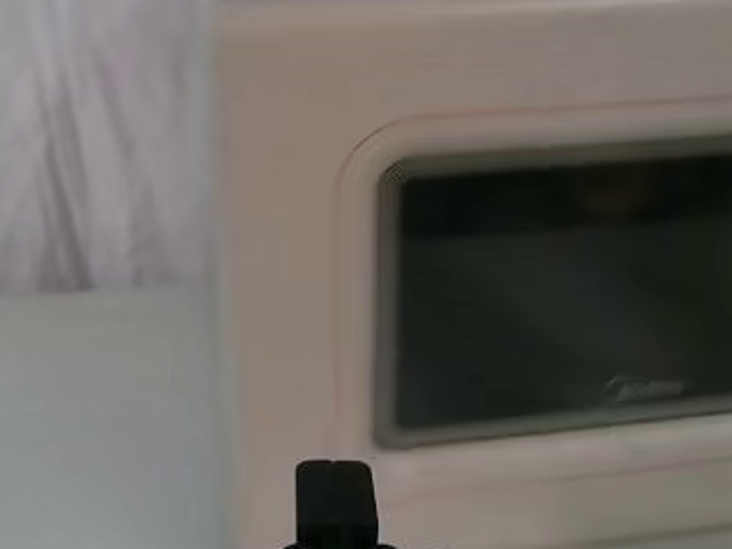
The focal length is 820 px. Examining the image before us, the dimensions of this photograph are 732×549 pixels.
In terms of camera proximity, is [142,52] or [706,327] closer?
[706,327]

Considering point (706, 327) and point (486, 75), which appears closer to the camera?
point (486, 75)

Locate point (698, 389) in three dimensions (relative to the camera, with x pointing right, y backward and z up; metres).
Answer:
(0.138, -0.362, -0.047)

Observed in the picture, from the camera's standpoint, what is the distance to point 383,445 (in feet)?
1.089

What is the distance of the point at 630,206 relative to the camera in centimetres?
30.8

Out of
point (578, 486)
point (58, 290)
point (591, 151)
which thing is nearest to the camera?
point (591, 151)

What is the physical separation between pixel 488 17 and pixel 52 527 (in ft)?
1.034

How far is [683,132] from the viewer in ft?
0.962

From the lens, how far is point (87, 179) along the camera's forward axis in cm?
62.9

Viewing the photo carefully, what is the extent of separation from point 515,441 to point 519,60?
0.162 metres

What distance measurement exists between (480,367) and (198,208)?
38.3 centimetres

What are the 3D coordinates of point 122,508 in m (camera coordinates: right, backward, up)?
(-0.122, -0.410, -0.117)

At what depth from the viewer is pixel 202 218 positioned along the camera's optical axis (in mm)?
658

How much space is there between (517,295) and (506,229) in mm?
29

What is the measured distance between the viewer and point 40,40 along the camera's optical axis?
0.577m

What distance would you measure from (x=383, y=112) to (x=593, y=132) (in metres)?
0.075

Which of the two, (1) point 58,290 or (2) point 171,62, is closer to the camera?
(2) point 171,62

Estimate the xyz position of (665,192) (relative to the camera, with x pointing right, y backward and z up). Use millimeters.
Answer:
(109, -308, 31)

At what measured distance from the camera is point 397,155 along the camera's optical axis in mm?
270

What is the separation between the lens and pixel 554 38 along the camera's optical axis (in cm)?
26.3

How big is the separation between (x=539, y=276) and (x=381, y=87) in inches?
4.02

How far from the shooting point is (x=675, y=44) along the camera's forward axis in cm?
27.4

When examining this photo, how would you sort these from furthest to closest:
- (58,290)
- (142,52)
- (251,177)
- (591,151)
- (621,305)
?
(58,290)
(142,52)
(621,305)
(591,151)
(251,177)
